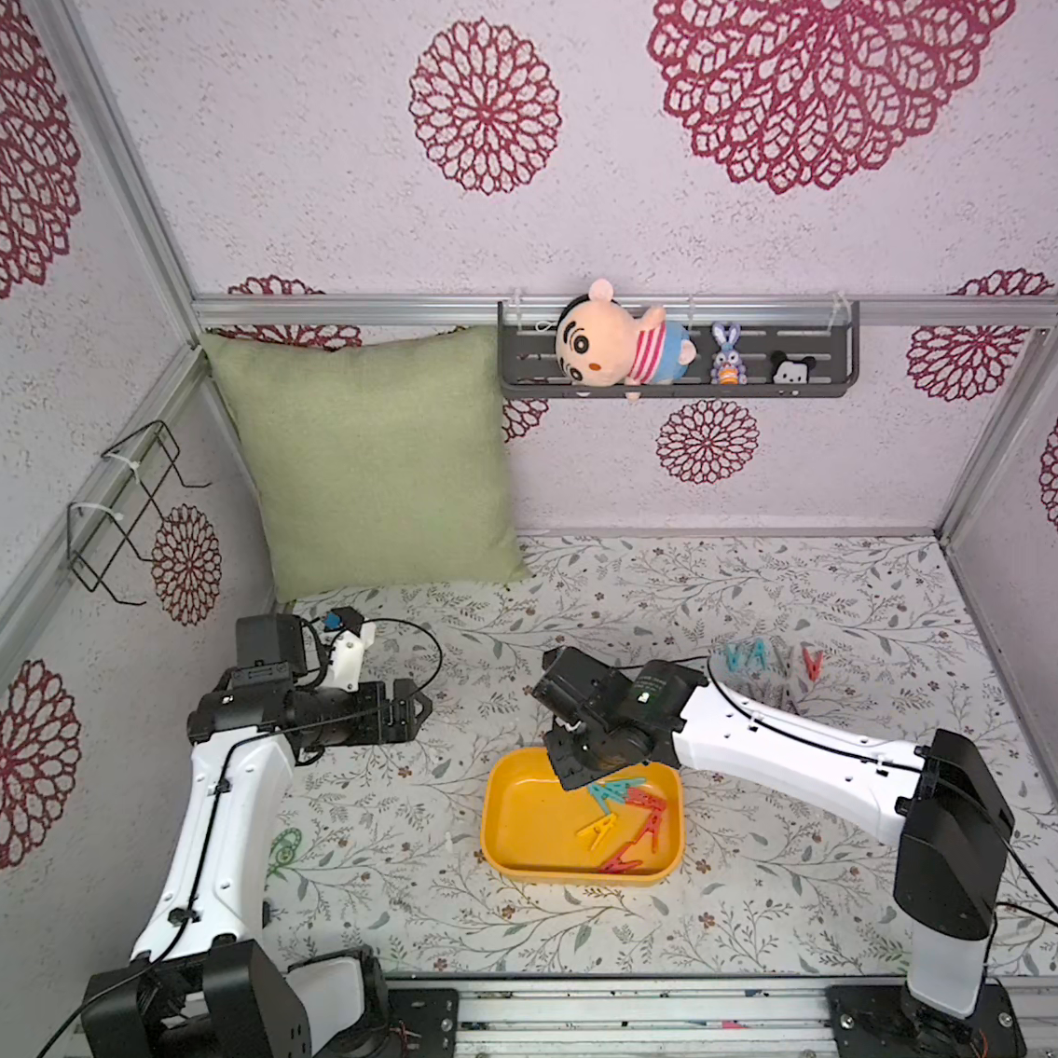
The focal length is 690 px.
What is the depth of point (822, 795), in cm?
51.4
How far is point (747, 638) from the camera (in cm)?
110.2
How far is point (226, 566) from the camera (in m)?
1.077
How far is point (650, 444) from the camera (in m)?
1.158
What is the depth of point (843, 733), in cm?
51.6
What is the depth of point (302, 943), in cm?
81.4
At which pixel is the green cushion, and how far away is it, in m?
(419, 430), 0.967 m
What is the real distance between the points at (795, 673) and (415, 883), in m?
0.612
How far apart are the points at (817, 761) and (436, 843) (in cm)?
56.4
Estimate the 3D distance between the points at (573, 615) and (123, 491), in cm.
62.8
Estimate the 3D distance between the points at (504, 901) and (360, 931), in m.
0.172
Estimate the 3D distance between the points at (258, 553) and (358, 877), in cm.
55.9
